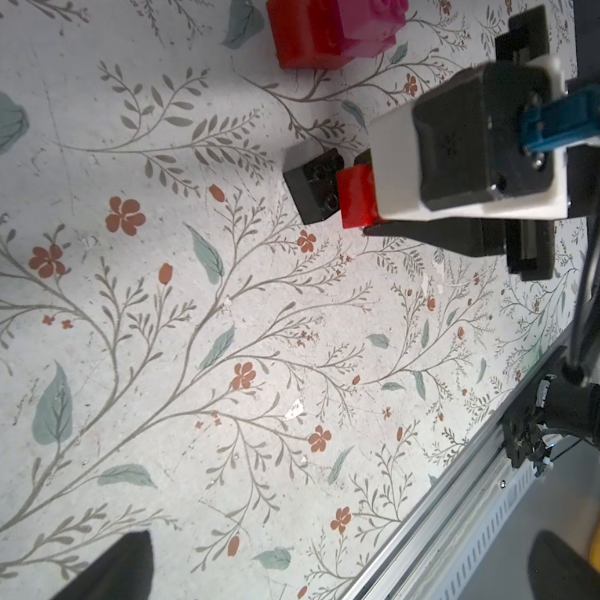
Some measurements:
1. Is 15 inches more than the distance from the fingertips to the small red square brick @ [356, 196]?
yes
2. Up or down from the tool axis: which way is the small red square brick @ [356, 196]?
up
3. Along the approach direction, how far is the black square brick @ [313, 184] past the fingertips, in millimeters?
181 millimeters
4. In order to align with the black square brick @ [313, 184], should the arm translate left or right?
left
